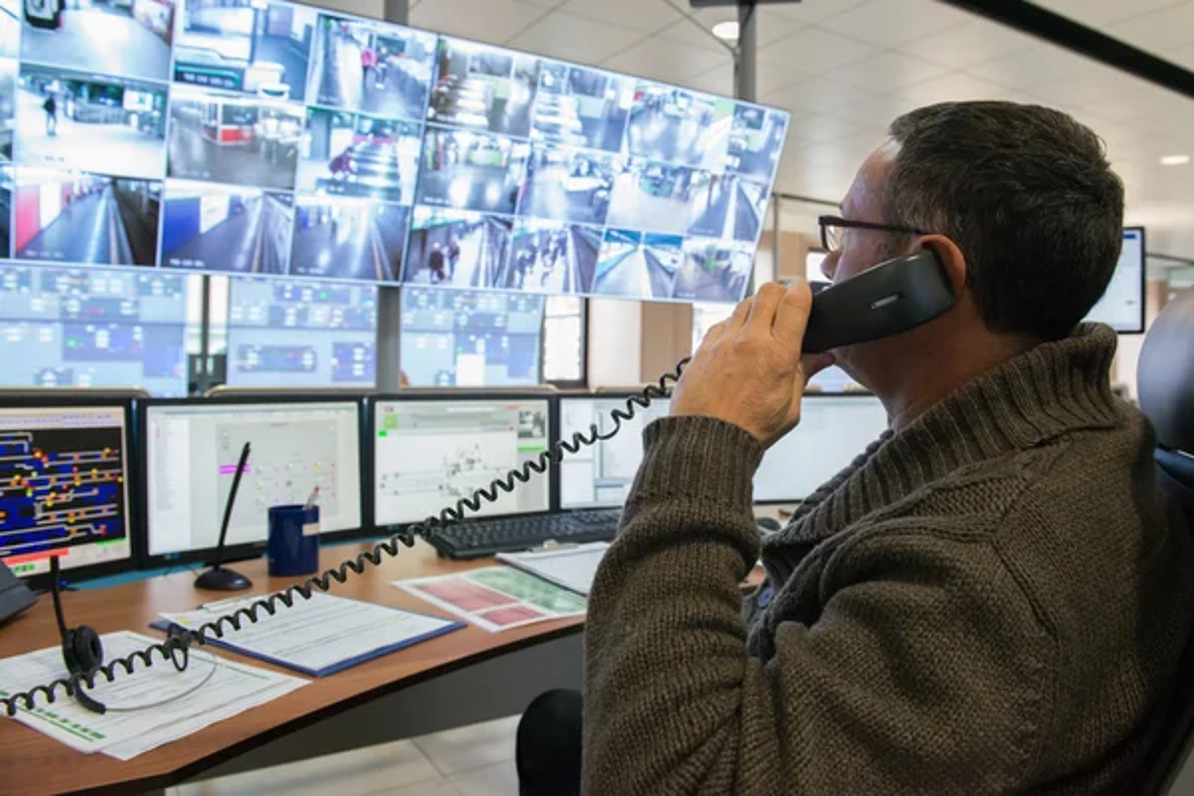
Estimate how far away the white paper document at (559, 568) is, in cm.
170.5
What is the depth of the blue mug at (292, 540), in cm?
162.3
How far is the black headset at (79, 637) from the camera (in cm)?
108.9
